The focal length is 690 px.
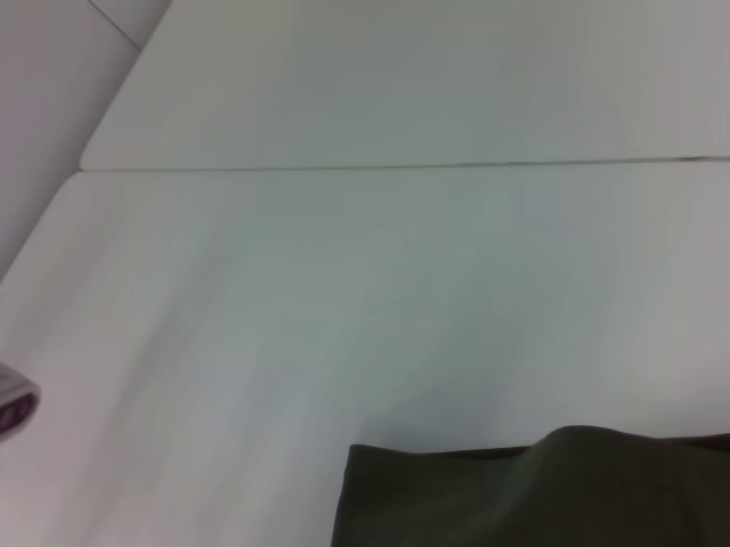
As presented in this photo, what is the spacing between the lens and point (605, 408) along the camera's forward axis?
35.0 cm

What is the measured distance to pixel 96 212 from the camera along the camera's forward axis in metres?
0.767

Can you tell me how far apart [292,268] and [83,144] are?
0.498 meters

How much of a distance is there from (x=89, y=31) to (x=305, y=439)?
0.681 meters

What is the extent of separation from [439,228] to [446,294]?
55 mm

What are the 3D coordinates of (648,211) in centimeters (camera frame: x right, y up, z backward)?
(15.6, 3.7, -39.4)

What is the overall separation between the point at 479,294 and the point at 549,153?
4.24 inches

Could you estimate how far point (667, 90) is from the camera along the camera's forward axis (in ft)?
1.406

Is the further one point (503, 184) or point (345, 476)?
point (503, 184)

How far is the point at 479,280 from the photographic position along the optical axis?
1.424 ft

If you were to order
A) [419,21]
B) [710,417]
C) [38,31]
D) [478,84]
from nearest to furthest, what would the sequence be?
[710,417] < [478,84] < [419,21] < [38,31]

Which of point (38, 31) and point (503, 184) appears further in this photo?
point (38, 31)

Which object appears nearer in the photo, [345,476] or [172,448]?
[345,476]

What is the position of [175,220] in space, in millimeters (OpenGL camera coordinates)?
(-190, 54, -670)

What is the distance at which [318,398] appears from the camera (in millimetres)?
458

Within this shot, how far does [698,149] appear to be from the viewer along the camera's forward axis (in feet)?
1.299

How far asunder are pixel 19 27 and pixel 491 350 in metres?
0.718

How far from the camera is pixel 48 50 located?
84.9 cm

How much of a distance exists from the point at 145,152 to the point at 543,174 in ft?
1.617

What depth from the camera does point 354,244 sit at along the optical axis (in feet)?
1.690

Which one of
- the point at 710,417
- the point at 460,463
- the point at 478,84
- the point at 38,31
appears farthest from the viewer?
the point at 38,31

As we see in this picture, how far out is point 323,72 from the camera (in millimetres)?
657

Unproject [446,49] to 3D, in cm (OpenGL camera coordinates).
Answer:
(6.1, 18.6, -57.1)
